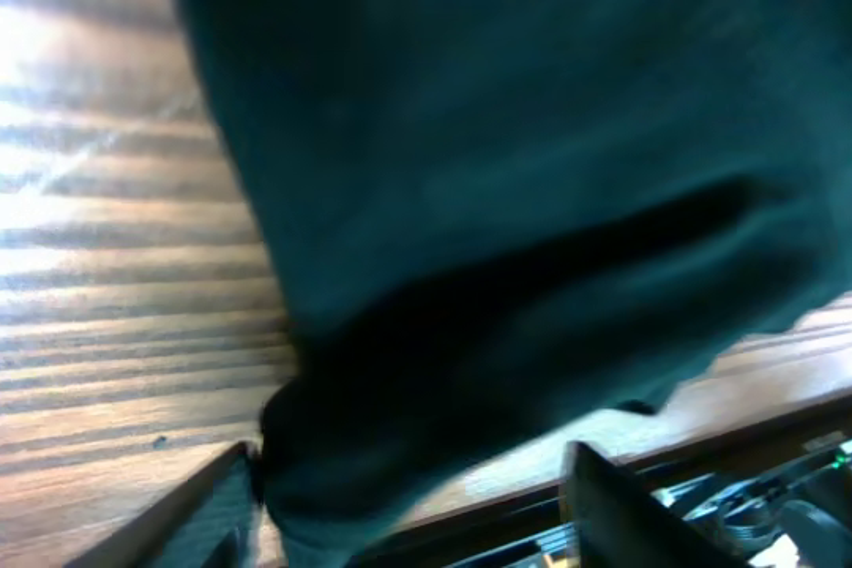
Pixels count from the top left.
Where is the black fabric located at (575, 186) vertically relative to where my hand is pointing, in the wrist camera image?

up 1.8 in

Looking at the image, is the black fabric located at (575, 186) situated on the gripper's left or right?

right

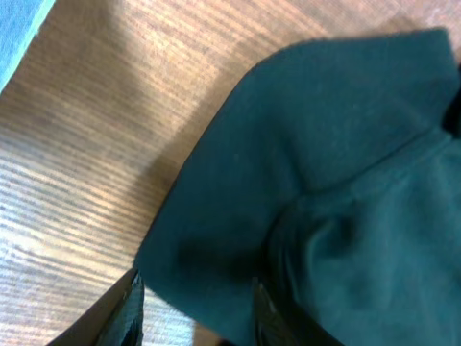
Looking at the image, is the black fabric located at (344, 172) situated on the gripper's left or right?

right

